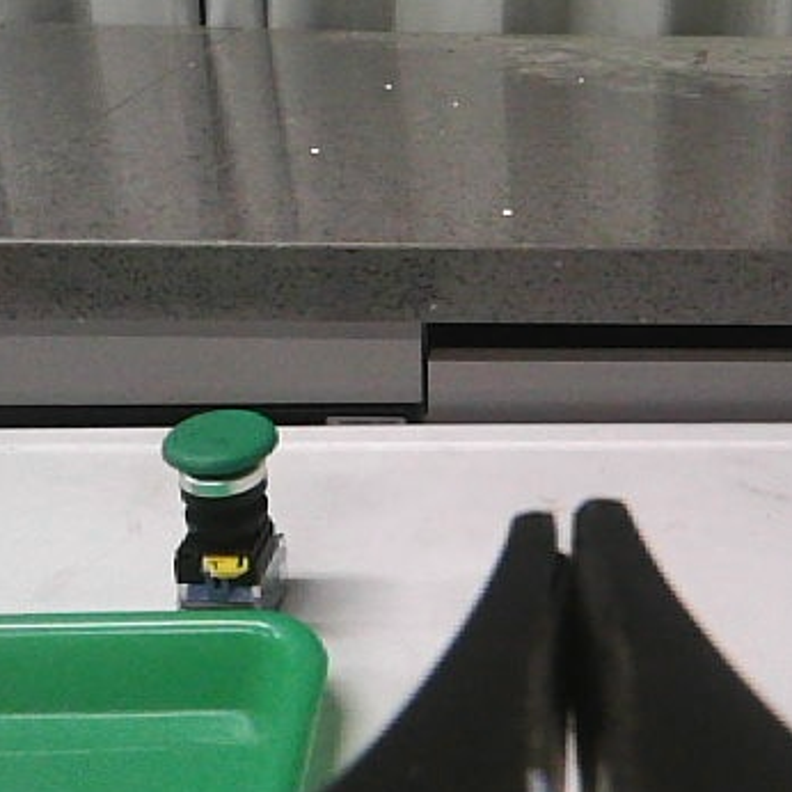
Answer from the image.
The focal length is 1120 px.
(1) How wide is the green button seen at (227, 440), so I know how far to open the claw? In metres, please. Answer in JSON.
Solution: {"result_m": 0.037}
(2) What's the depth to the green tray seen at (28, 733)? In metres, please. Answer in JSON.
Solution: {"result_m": 0.368}
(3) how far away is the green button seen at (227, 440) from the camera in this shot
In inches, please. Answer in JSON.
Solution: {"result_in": 15.5}
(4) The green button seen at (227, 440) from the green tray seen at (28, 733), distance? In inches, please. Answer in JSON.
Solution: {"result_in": 4.3}
